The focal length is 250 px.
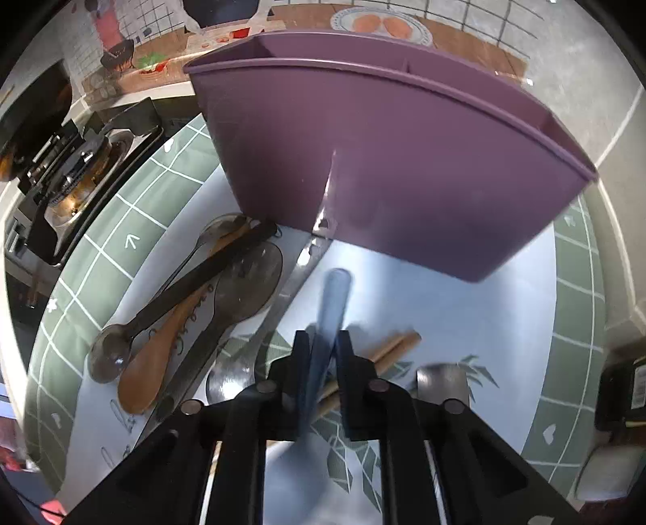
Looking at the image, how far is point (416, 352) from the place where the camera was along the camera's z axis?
0.411ft

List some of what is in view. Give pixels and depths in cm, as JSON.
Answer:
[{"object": "tabletop mat", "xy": [464, 315], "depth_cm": 13.2}, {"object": "wooden spoon", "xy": [162, 347], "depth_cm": 12.0}, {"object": "blue handle", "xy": [333, 307], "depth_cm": 13.6}]

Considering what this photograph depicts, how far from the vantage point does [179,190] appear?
0.17m

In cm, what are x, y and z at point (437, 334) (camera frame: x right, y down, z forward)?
(6.6, 3.5, 12.9)

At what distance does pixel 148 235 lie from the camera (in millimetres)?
157

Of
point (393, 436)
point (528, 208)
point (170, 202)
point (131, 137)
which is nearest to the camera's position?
point (393, 436)

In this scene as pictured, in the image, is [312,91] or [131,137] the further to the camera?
[131,137]

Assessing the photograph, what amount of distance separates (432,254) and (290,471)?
0.14m

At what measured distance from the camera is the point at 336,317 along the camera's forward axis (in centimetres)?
13.3

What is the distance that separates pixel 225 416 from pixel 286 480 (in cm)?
7.2

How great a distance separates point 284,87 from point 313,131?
22 mm

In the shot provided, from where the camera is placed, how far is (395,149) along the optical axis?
8.1cm

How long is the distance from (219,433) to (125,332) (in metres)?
0.11

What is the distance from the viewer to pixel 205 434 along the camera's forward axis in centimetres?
5.8

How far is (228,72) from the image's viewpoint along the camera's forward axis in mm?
66

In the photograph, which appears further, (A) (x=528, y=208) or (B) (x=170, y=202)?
(B) (x=170, y=202)

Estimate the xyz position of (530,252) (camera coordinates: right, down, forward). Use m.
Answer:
(0.168, -0.018, 0.147)

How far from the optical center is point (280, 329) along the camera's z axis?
13.2 centimetres
